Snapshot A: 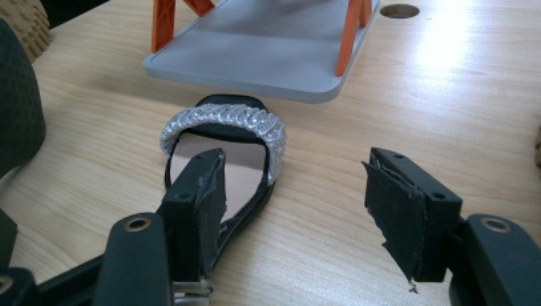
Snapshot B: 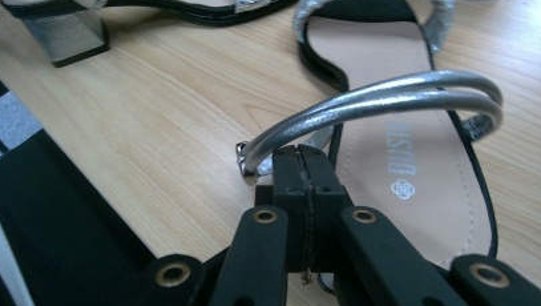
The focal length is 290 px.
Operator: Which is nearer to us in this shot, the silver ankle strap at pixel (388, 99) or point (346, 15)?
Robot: the silver ankle strap at pixel (388, 99)
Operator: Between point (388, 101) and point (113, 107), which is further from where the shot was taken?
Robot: point (113, 107)
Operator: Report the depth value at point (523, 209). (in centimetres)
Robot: 13.6 centimeters
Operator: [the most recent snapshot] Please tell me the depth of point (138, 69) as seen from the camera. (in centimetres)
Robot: 23.1 centimeters
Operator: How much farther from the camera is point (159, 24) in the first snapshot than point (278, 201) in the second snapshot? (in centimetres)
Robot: 28.2 centimeters
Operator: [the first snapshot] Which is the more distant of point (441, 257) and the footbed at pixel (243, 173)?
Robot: the footbed at pixel (243, 173)
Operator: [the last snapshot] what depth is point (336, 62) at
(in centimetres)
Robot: 18.2 centimeters
